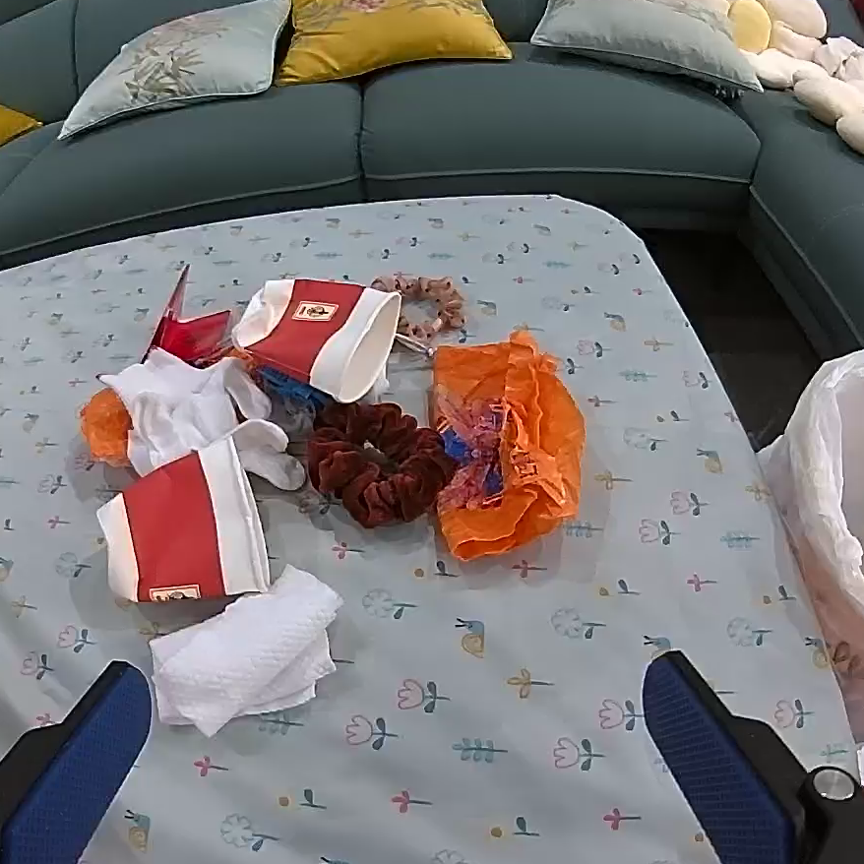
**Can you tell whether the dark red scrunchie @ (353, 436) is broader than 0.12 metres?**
no

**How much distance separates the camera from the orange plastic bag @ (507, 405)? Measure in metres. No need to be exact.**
0.35 metres

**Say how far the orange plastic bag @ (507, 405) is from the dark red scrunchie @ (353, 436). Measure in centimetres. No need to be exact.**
9 centimetres

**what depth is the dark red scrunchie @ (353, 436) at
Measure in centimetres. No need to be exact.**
35 centimetres

